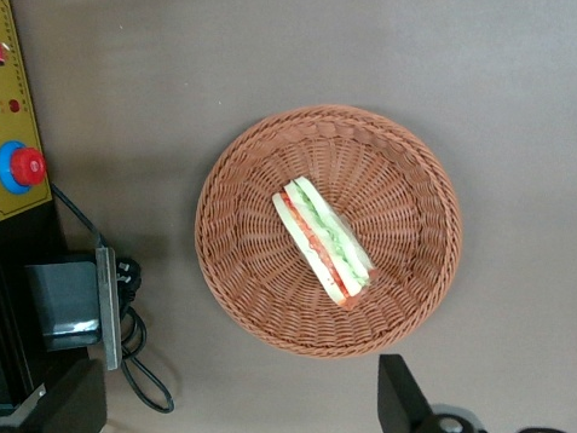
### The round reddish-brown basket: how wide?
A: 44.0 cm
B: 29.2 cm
B

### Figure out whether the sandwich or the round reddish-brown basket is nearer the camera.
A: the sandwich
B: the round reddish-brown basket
A

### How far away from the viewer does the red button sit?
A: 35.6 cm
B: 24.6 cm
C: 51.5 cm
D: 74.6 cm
C

